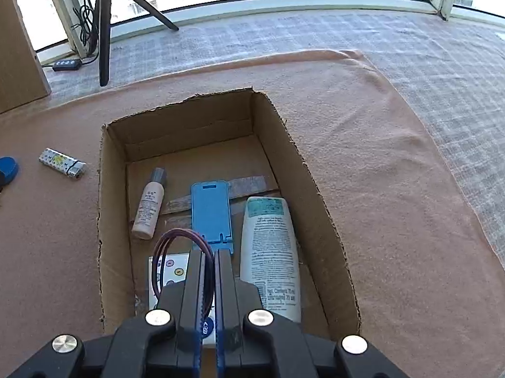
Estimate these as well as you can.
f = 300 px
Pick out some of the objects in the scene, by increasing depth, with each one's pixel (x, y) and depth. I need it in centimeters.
1. white lotion bottle: [270, 261]; 22.6 cm
2. small white bottle: [146, 218]; 27.4 cm

